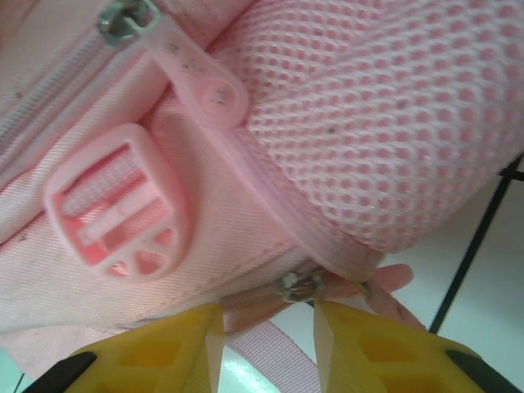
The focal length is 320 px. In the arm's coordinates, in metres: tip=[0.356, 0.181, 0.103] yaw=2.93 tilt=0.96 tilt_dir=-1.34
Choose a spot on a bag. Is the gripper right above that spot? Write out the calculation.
Bag: pixel (306, 147)
Spot straight below the gripper: (269, 319)
Error right in the image ≈ 0.025 m
Error up in the image ≈ 0.038 m
Image right, in the arm's axes = (cos(yaw), sin(yaw)) = (cos(2.93), sin(2.93)) = (-0.978, 0.210)
Image up, in the arm's axes = (-sin(yaw), cos(yaw)) = (-0.210, -0.978)
Move = error right * image right + error up * image up = 0.025 * (-0.978, 0.210) + 0.038 * (-0.210, -0.978) = (-0.032, -0.032) m
Goal = tip + move = (0.356, 0.181) + (-0.032, -0.032) = (0.324, 0.149) m
Distance to move = sqrt((-0.032)^2 + (-0.032)^2) = 0.045 m
Lined up (within 0.02 m)? 0.045 >= 0.02, so no
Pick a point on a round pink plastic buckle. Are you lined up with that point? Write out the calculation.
Round pink plastic buckle: pixel (160, 245)
Spot straight below the gripper: (269, 319)
Error right in the image ≈ -0.018 m
Error up in the image ≈ 0.020 m
Image right, in the arm's axes = (cos(yaw), sin(yaw)) = (cos(2.93), sin(2.93)) = (-0.978, 0.210)
Image up, in the arm's axes = (-sin(yaw), cos(yaw)) = (-0.210, -0.978)
Move = error right * image right + error up * image up = -0.018 * (-0.978, 0.210) + 0.020 * (-0.210, -0.978) = (0.013, -0.023) m
Goal = tip + move = (0.356, 0.181) + (0.013, -0.023) = (0.369, 0.158) m
Distance to move = sqrt(0.013^2 + (-0.023)^2) = 0.026 m
Lined up (within 0.02 m)? 0.026 >= 0.02, so no
